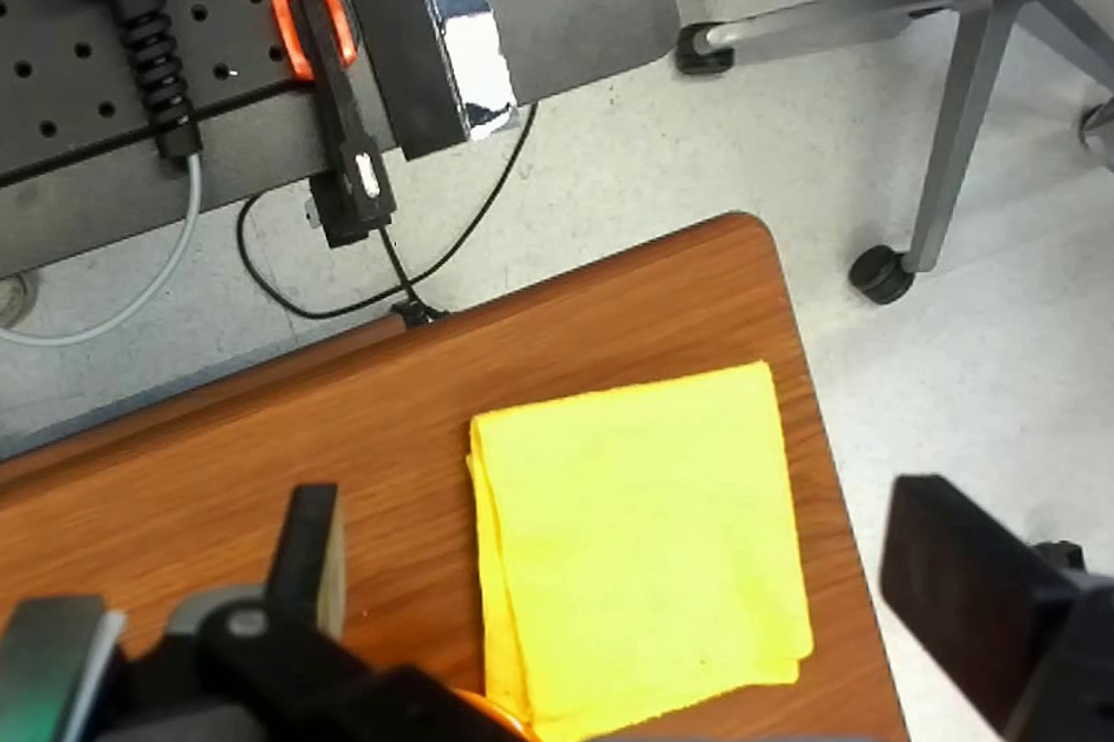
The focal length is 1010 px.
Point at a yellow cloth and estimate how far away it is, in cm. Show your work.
Position in the image: (641, 568)
Endpoints: (602, 391), (661, 713)
Size in pixels = sqrt((661 - 602)^2 + (713 - 391)^2) = 327 px
Actual size ≈ 15.7 cm
Depth = focal length * actual size / size in pixels = 1010 * 15.7 / 327 = 48.5 cm
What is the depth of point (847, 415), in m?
1.340
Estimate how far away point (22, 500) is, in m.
0.417
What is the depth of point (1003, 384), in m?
1.378
